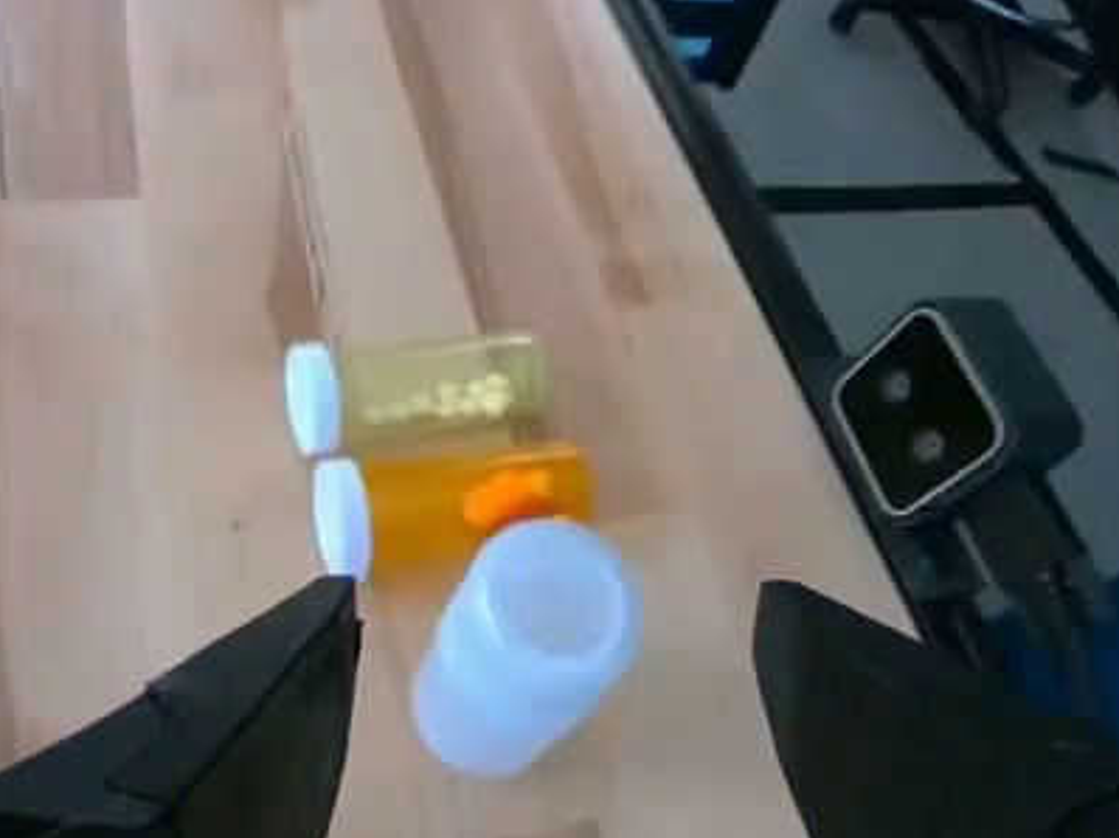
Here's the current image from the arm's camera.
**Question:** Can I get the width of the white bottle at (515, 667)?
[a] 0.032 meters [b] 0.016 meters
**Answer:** [a] 0.032 meters

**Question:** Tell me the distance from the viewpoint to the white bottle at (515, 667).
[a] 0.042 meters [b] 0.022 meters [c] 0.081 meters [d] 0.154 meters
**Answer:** [d] 0.154 meters

